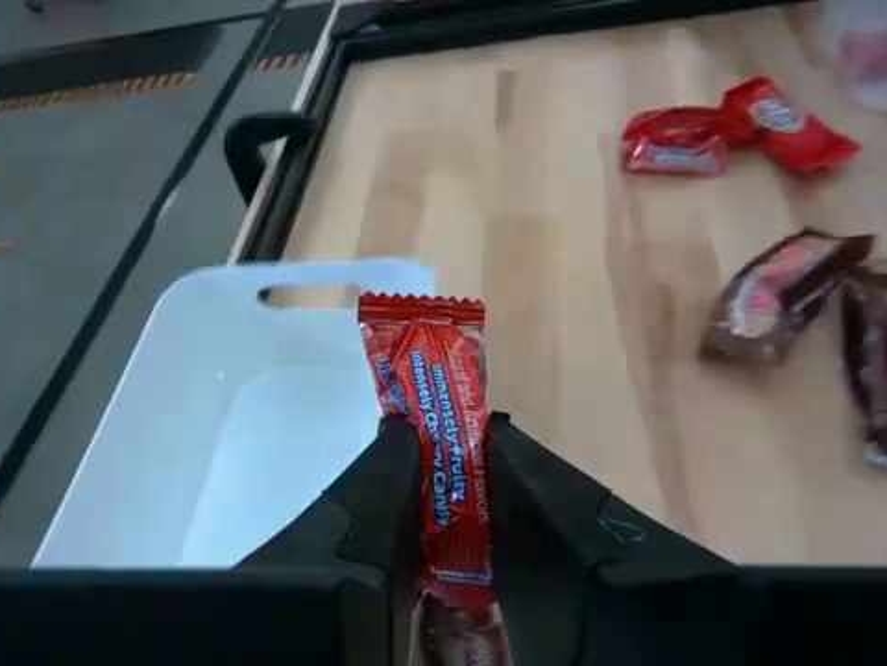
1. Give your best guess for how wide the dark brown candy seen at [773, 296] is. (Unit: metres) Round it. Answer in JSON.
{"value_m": 0.04}
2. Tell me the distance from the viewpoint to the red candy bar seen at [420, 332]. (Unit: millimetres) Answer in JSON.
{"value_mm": 107}
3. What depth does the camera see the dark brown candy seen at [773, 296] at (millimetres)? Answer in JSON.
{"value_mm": 278}
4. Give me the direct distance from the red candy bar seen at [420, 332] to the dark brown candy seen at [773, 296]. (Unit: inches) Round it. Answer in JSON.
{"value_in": 10}
